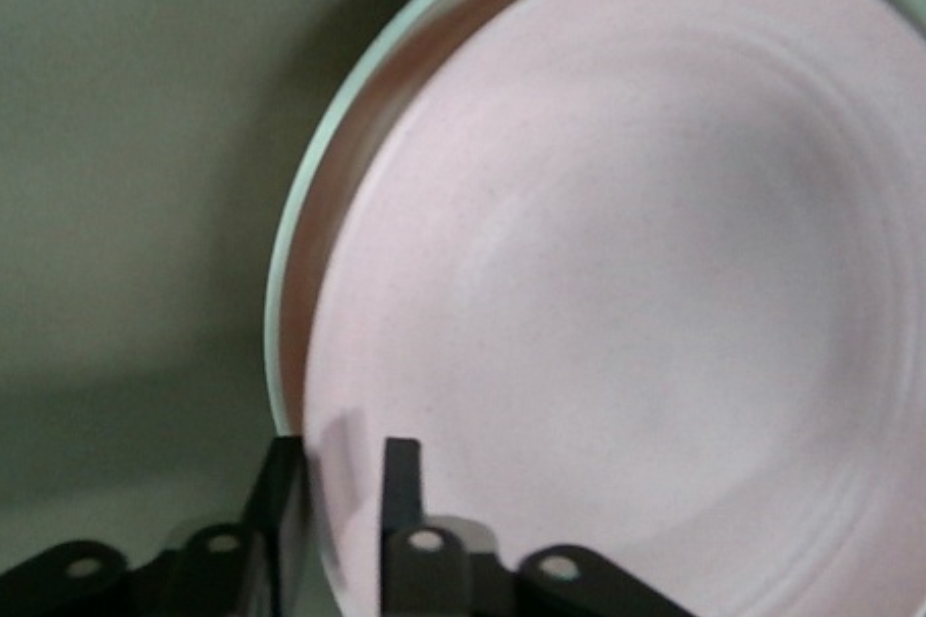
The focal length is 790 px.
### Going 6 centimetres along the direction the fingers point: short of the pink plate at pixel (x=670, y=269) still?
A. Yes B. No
B

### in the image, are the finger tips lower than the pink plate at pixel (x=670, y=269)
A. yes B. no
A

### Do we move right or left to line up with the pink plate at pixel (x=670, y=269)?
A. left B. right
B

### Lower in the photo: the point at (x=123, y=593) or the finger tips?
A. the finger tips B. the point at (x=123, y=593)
B

